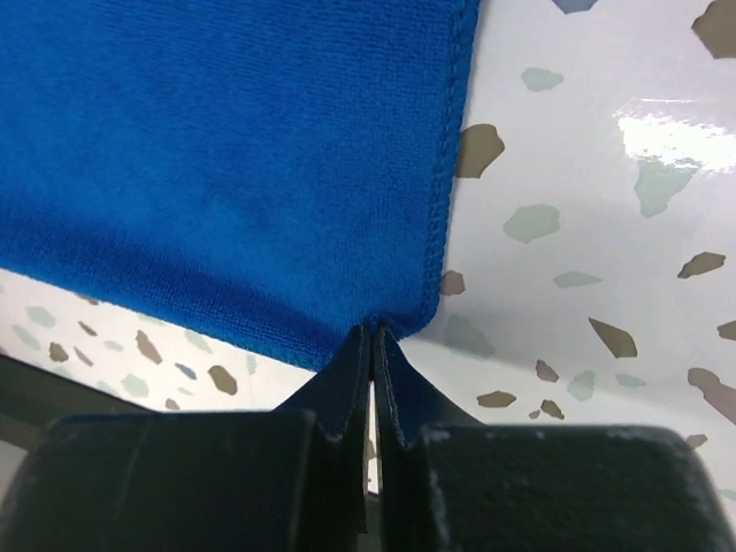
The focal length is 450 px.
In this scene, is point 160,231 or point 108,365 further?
point 108,365

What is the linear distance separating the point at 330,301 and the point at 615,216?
0.293 ft

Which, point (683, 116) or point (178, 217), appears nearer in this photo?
point (683, 116)

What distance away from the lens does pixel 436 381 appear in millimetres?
167

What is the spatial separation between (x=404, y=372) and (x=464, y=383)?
0.224 ft

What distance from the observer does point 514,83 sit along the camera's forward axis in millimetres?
103

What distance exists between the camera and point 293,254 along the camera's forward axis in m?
0.148

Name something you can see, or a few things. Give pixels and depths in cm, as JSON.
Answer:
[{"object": "cloth", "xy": [230, 150], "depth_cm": 13.4}]

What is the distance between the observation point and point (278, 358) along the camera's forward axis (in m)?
0.169

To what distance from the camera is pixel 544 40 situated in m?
0.096

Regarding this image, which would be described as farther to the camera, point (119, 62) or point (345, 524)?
point (119, 62)

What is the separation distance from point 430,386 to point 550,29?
79 mm

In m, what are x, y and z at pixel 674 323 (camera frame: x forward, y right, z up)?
(0.124, 0.083, -0.011)

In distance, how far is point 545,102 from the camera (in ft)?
0.338

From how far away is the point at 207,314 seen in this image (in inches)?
6.67

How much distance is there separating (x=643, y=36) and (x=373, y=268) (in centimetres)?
8.8

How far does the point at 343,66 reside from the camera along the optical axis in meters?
0.112

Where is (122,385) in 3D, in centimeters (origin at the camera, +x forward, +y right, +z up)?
(24.6, -13.9, -5.6)
